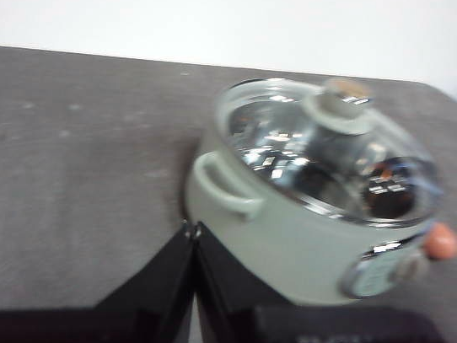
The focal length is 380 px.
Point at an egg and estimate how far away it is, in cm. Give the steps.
Pixel: (442, 242)
Edge pixels: (439, 222), (439, 259)
Span in the image = 259 - 222 = 37 px
True span ≈ 4.7 cm
Depth = focal length · true span / span in the image = 380 · 4.7 / 37 = 48.3 cm
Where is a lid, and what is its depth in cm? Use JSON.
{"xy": [314, 158], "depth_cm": 50.4}
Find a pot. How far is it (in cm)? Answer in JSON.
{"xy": [271, 245], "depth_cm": 33.4}
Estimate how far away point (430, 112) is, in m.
0.894
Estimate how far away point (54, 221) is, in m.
0.406
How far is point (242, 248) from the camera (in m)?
0.353
